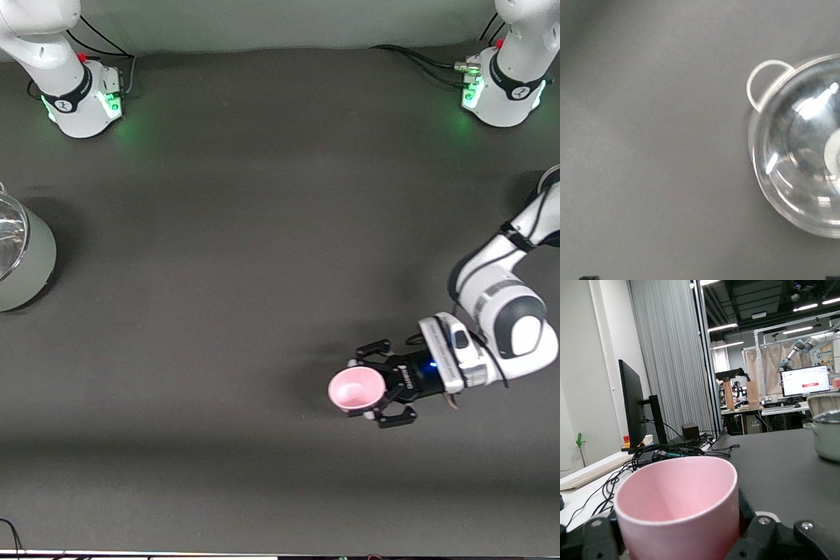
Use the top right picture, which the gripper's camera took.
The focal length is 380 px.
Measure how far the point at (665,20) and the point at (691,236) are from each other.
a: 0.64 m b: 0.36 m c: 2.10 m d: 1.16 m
b
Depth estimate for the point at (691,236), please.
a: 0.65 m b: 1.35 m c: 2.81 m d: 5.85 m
a
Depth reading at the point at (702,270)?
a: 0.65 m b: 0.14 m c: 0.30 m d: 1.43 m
a
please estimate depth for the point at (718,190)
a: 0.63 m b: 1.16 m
a
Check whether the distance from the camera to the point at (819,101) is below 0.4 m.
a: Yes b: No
b
